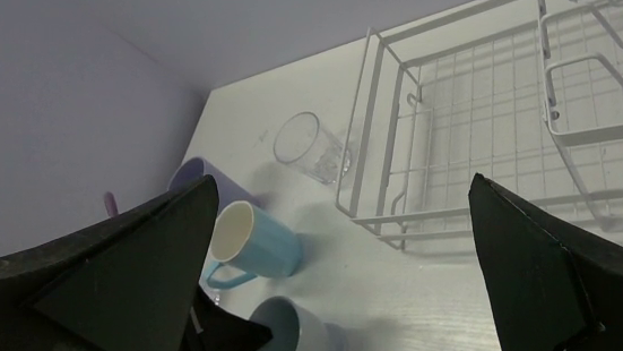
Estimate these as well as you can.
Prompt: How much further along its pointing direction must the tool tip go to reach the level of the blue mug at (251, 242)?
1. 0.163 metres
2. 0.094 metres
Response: 1

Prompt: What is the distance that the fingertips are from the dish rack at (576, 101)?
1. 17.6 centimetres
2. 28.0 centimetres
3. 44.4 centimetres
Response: 3

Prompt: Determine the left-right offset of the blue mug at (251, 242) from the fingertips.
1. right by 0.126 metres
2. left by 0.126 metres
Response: 2

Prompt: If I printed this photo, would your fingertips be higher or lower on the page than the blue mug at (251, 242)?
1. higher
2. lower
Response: 1

